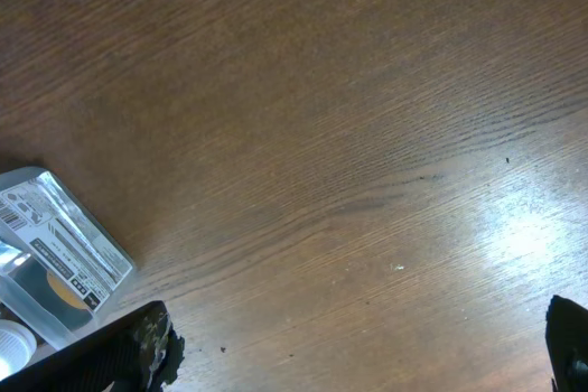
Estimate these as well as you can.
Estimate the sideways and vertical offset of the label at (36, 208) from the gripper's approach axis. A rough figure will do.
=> left by 20 centimeters / down by 4 centimeters
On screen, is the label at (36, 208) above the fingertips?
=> yes
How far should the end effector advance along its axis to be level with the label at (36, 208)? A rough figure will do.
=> 13 centimeters
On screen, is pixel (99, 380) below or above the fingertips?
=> below
